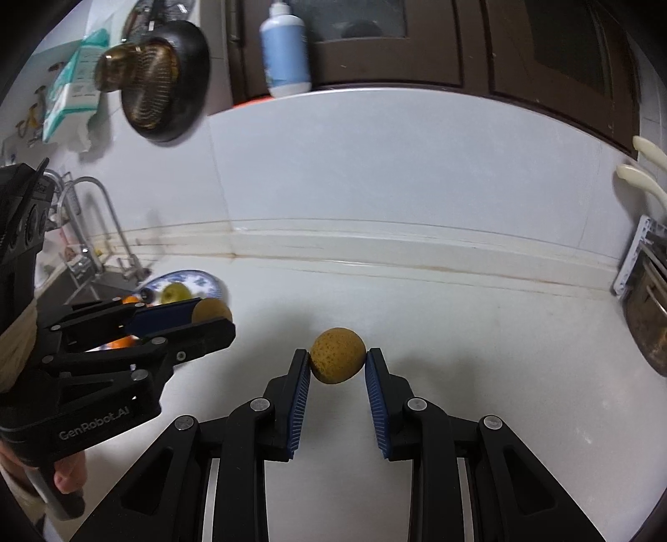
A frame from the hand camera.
Q: Distance from camera to the spot at <139, 414>: does it exceed 3 cm? Answer in JSON.
A: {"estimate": true}
Q: camera to the spot at <442, 196> distance pls
(Unit: cm) Answer in JSON.
A: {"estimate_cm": 30.6}
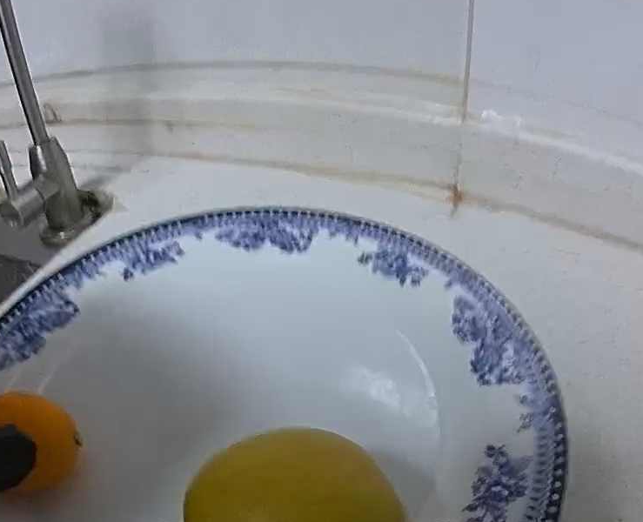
Q: Distance from camera to the spot at <579, 412>: does it exceed 10 cm? Answer in JSON.
A: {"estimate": true}
Q: camera to the blue-rimmed plate at <505, 349> distance pls
(Unit: cm) Answer in JSON.
A: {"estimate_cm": 17.9}
